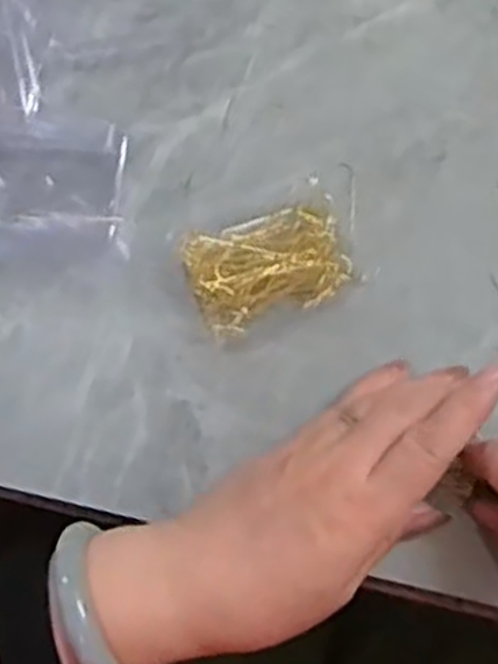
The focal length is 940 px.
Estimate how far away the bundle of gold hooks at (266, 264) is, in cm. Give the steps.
Edges: (192, 294), (339, 238)
True size ≈ 7.2 cm
Apparent size = √((339 − 192)² + (294 − 238)²) = 157 px
Depth = focal length × true size ÷ apparent size = 940 × 7.2 ÷ 157 = 43.1 cm
